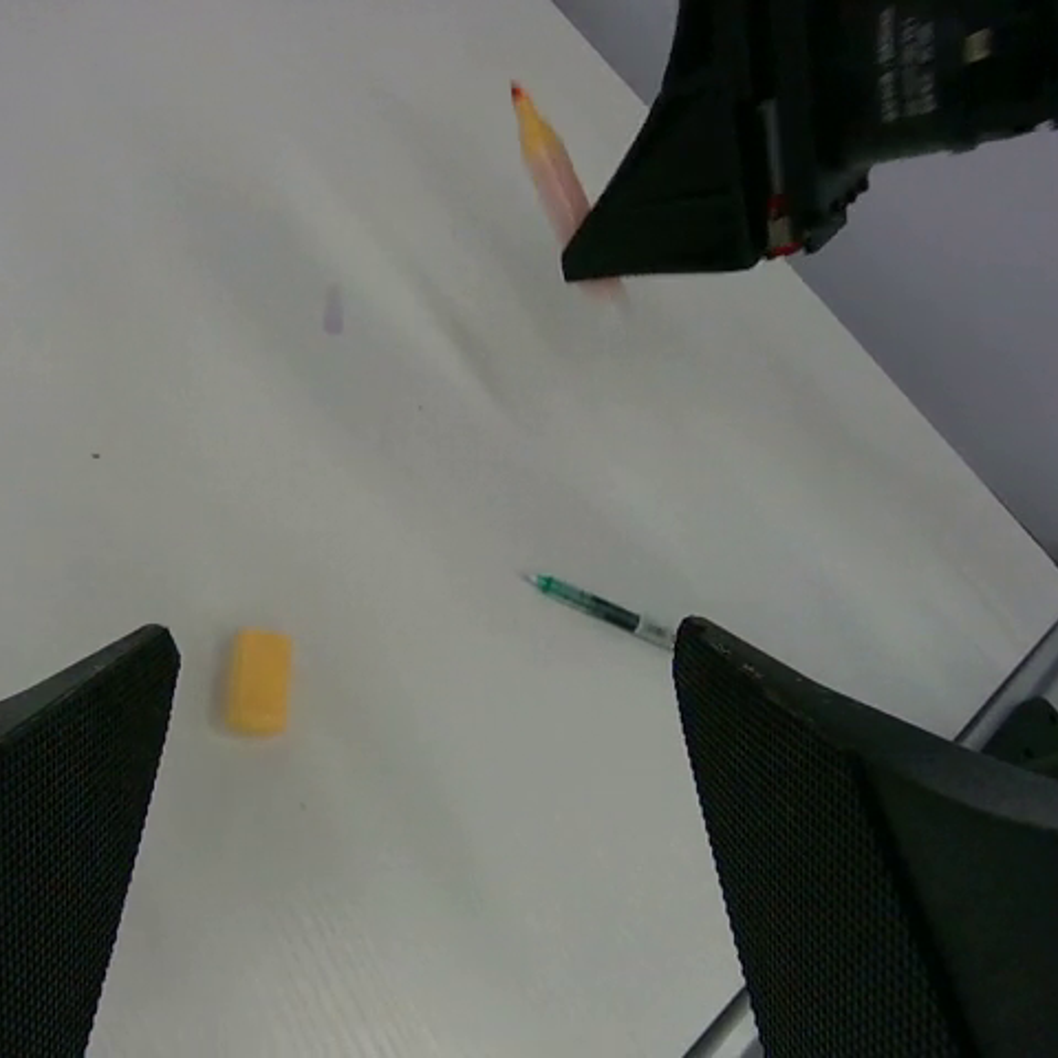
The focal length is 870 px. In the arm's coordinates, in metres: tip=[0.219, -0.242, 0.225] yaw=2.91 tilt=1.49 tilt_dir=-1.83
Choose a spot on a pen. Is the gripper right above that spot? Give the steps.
Pen: pixel (631, 622)
Where the gripper would land: (219, 894)
Gap right in the image: about 0.187 m
Gap up in the image: about 0.142 m
Image right, in the arm's axes = (cos(yaw), sin(yaw)) = (cos(2.91), sin(2.91)) = (-0.973, 0.230)
Image up, in the arm's axes = (-sin(yaw), cos(yaw)) = (-0.230, -0.973)
Move = gap right * image right + gap up * image up = 0.187 * (-0.973, 0.230) + 0.142 * (-0.230, -0.973) = (-0.215, -0.095) m
Goal = tip + move = (0.219, -0.242) + (-0.215, -0.095) = (0.004, -0.337) m
Length of the move = sqrt((-0.215)^2 + (-0.095)^2) = 0.235 m
Lined up (within 0.02 m)? 0.235 >= 0.02, so no
